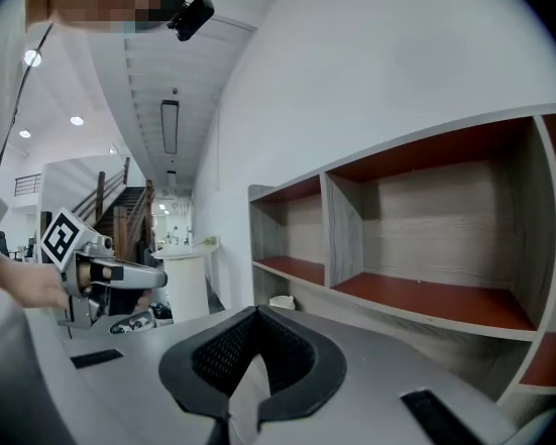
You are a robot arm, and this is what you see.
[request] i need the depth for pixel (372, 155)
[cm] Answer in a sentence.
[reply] The z-distance from the camera to pixel (372, 155) is 19.2cm.
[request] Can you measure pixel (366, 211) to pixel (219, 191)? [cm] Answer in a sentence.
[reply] The estimated distance from pixel (219, 191) to pixel (366, 211) is 134.7cm.
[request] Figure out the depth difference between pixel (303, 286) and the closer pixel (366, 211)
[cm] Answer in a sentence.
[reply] From the camera, pixel (303, 286) is more distant than pixel (366, 211) by 16.2cm.
